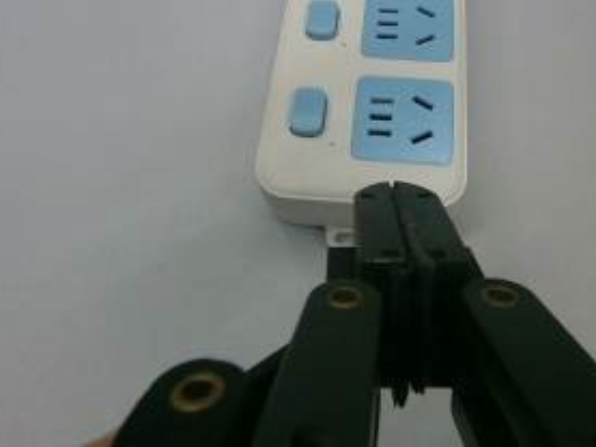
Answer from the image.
Q: Width of the small blue switch seen at <308, 99> please. A rough figure will do. Reply in plain English.
A: Width-wise, the small blue switch seen at <308, 99> comes in at 12 millimetres.
Q: What is the Euclidean distance between the power strip seen at <366, 104> and the small blue switch seen at <308, 99>? A rough figure will do. Reply in plain English.
A: A string stretched from the power strip seen at <366, 104> to the small blue switch seen at <308, 99> would measure 21 millimetres.
